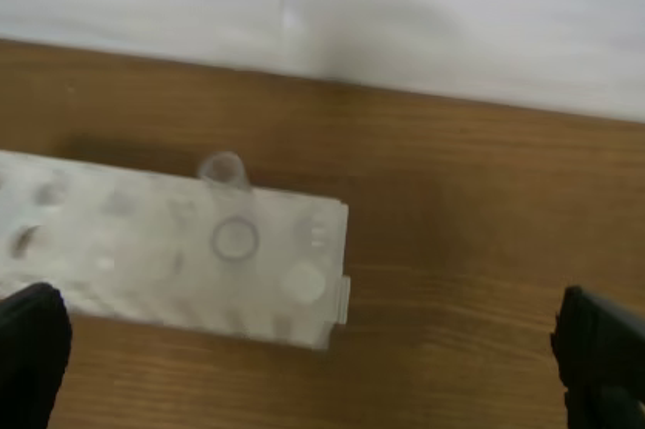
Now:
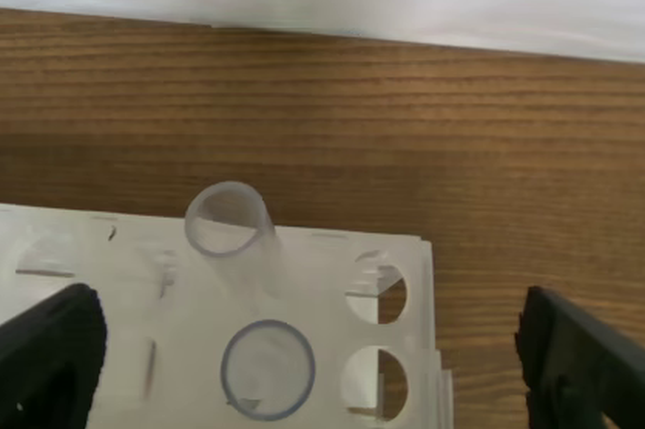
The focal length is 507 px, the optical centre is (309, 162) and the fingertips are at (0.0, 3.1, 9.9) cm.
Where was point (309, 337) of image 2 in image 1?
[259, 233]
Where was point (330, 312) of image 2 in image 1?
[282, 242]
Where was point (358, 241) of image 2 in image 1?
[303, 202]
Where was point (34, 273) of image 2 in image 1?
[114, 211]
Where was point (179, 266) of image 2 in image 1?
[196, 209]
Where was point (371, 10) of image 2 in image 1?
[350, 63]
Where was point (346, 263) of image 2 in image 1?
[294, 214]
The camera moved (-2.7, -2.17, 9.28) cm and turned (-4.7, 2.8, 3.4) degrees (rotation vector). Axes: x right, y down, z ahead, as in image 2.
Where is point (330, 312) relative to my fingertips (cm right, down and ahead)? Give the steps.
Match in image 1: (282, 242)
Lens distortion: small
With the camera's turn undone = (282, 242) rotated by (4.7, -2.8, -3.4) degrees = (261, 202)
Parallax in y = 202 - 312 = -110 px
Pixels from centre = 202 - 162 = 40 px
Depth = (focal length · move down - pixels from centre · move ahead) / parallax = (507 · (-2.17) - 40 · 9.28) / (-110) = (-1100.19 - 371.2) / (-110) = -1471.39 / (-110) = 13.4 cm
Right of the camera = (x - centre x) · depth / focal length = (330 - 309) · 13.4 / 507 = 0.6 cm
Down from the camera = (y - centre y) · depth / focal length = (312 - 162) · 13.4 / 507 = 4.0 cm
Offset = (right, down, depth) - fingertips = (0.6, 4.0, 13.4) - (0.0, 3.1, 9.9) = (0.6, 0.9, 3.5) cm
Is that point where the fingertips would close? no
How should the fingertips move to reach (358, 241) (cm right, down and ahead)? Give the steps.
Match in image 1: (303, 202)
Lens distortion: small
With the camera's turn undone = (303, 202) rotated by (4.7, -2.8, -3.4) degrees = (279, 161)
Parallax in y = 161 - 241 = -80 px
Pixels from centre = 161 - 162 = -1 px
Depth = (focal length · move down - pixels from centre · move ahead) / parallax = (507 · (-2.17) - (-1) · 9.28) / (-80) = (-1100.19 - (-9.28)) / (-80) = -1090.91 / (-80) = 13.6 cm
Right of the camera = (x - centre x) · depth / focal length = (358 - 309) · 13.6 / 507 = 1.3 cm
Down from the camera = (y - centre y) · depth / focal length = (241 - 162) · 13.6 / 507 = 2.1 cm
Offset = (right, down, depth) - fingertips = (1.3, 2.1, 13.6) - (0.0, 3.1, 9.9) = (1.3, -1.0, 3.7) cm
Is that point where the fingertips would close? no
